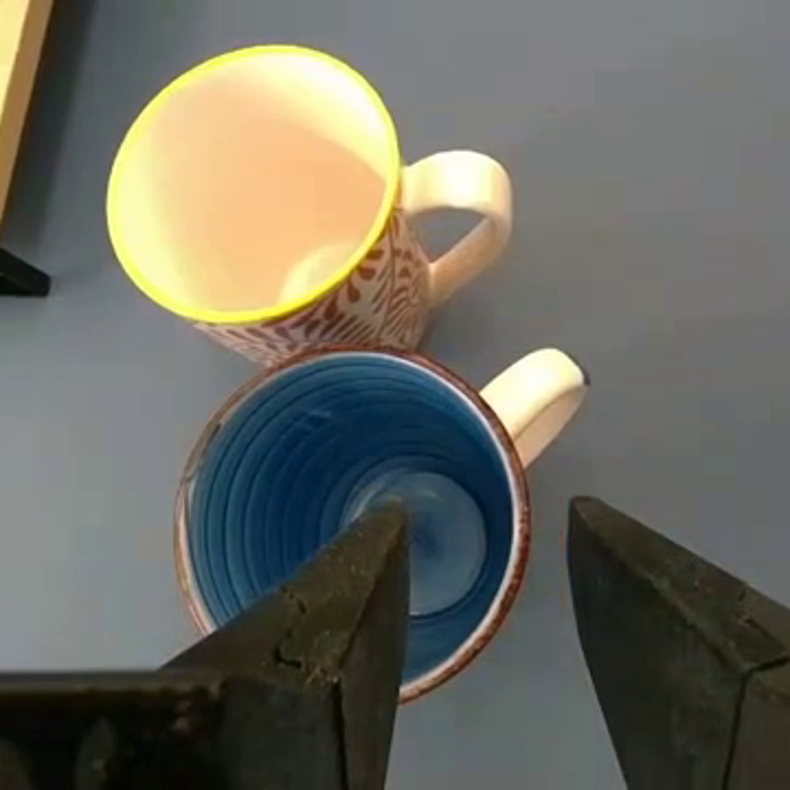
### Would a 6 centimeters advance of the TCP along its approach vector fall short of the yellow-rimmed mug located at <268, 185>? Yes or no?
yes

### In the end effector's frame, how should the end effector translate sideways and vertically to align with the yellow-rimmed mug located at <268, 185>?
left 6.2 centimeters / up 4.3 centimeters

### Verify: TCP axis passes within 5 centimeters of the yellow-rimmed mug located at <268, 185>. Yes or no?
no

